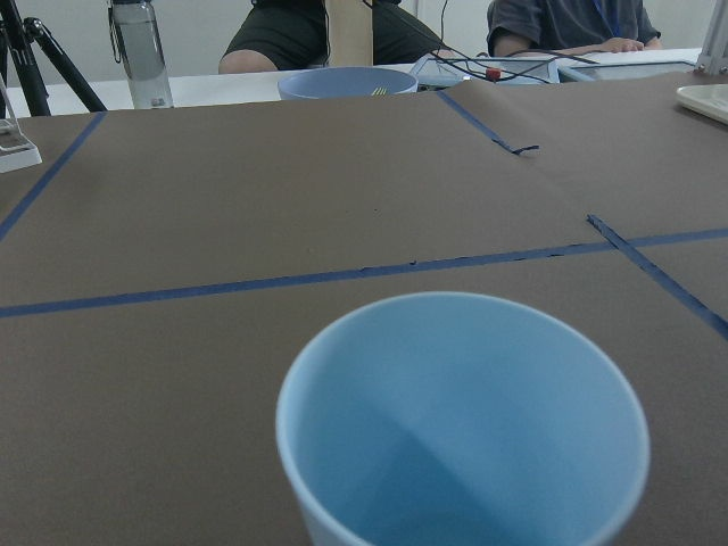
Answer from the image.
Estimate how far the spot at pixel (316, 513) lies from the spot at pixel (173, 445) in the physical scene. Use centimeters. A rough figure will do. Straight line: 14 cm.
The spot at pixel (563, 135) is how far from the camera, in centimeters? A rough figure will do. The spot at pixel (563, 135) sits about 52 cm away.
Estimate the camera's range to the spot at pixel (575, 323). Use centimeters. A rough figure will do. Looks like 27 cm.
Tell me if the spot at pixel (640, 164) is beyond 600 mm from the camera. No.
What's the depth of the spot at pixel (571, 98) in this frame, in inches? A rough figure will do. 25 in from the camera.
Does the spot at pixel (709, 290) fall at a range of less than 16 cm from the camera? No.
